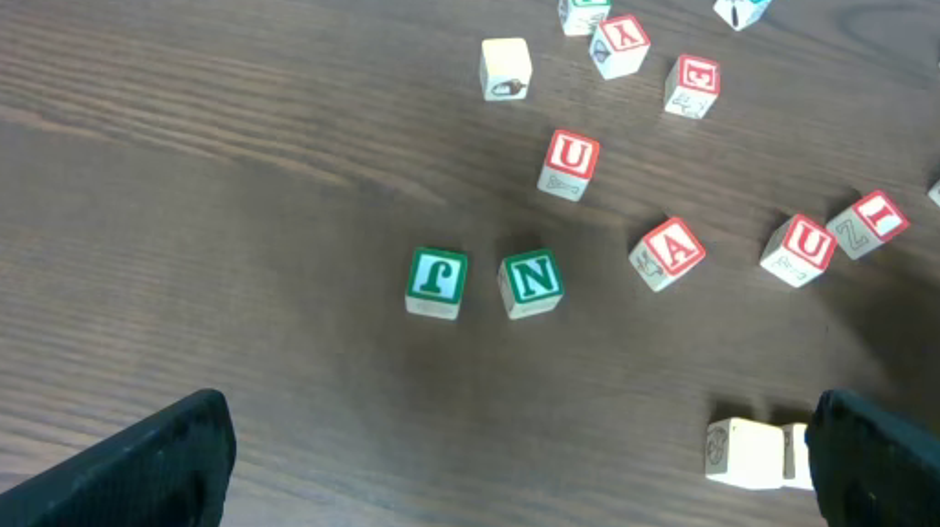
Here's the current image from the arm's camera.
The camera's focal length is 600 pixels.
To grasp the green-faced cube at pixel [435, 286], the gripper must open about 3 cm.
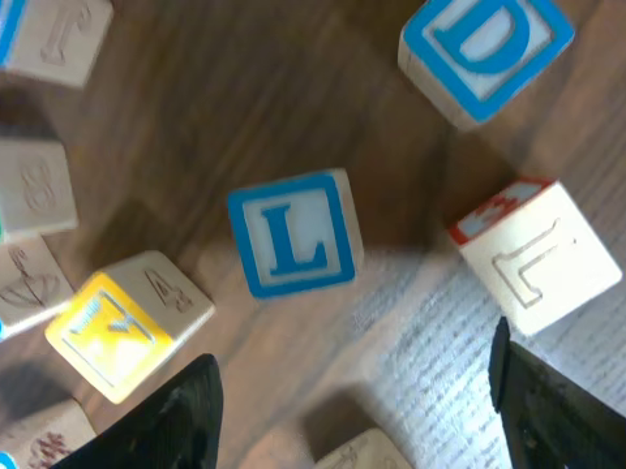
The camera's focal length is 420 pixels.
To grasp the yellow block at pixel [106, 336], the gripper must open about 3 cm.
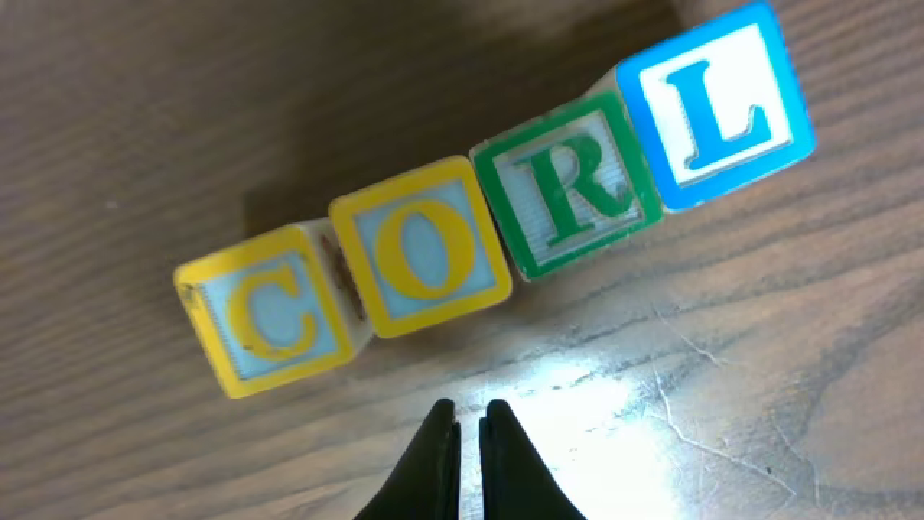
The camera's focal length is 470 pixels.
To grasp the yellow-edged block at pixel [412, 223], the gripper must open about 3 cm.
